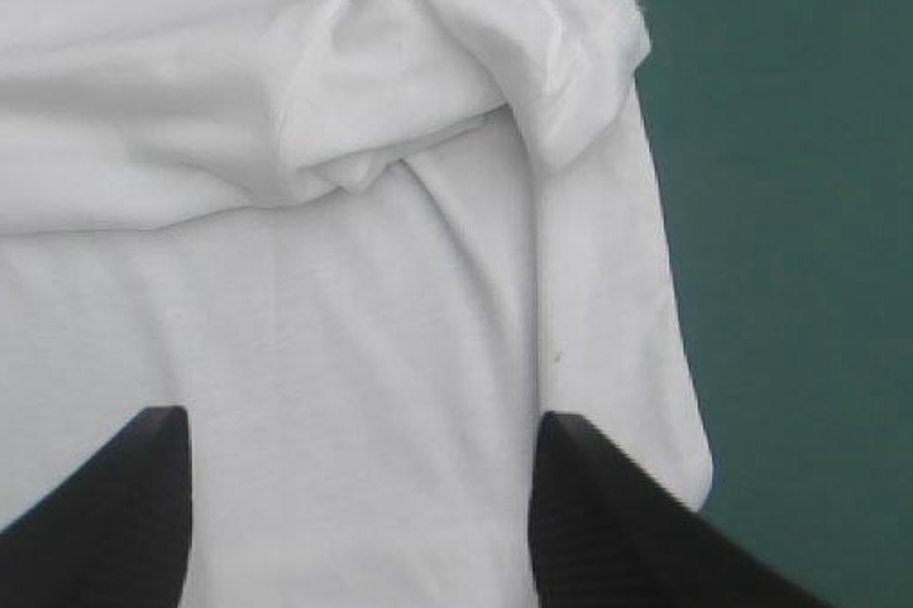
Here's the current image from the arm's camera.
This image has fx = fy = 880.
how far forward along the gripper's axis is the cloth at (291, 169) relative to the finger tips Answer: Approx. 18.7 centimetres.
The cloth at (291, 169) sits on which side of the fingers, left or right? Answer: Going by the photo, left.
